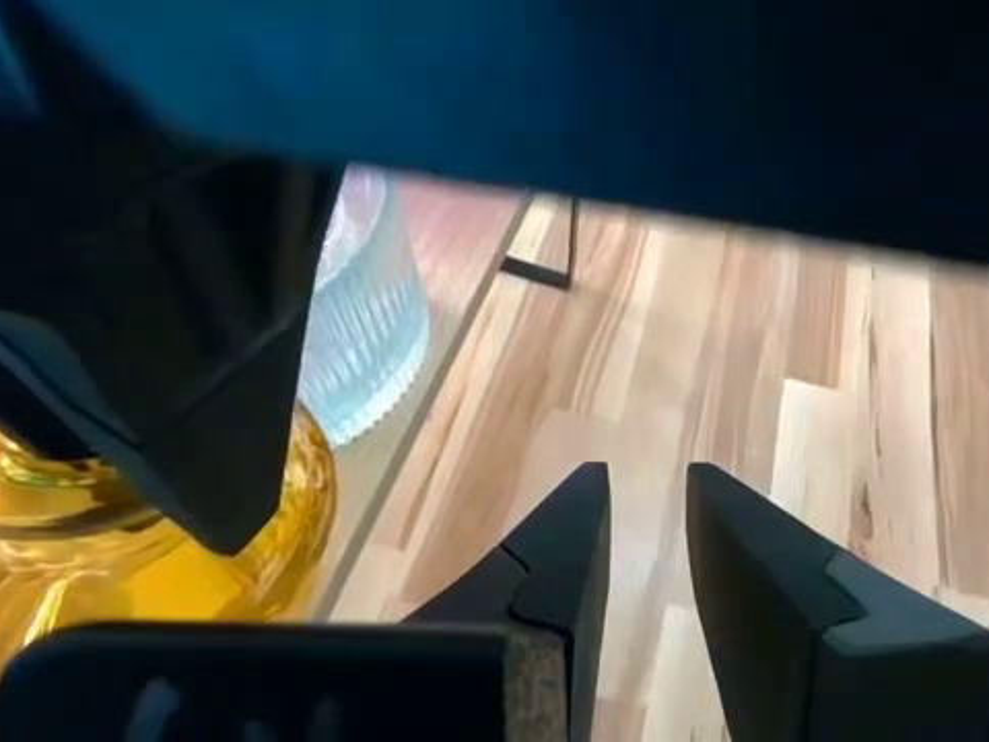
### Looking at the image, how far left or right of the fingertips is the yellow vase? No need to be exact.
left: 11 centimetres

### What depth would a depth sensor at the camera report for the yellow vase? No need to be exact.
12 centimetres

